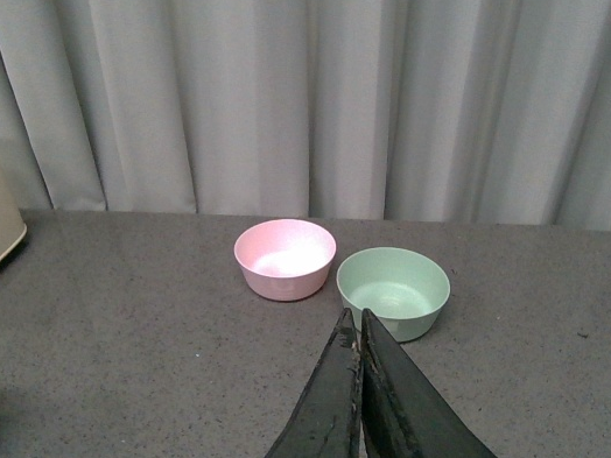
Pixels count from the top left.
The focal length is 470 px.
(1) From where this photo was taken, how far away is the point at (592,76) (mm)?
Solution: 572 millimeters.
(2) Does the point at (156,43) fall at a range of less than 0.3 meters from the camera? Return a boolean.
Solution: False
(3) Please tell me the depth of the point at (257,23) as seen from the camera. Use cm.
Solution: 54.1 centimeters.
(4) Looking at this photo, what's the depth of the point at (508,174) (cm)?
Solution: 67.9 centimeters.
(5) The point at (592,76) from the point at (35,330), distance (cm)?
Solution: 72.2 centimeters.
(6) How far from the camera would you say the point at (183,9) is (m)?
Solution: 0.564 meters.
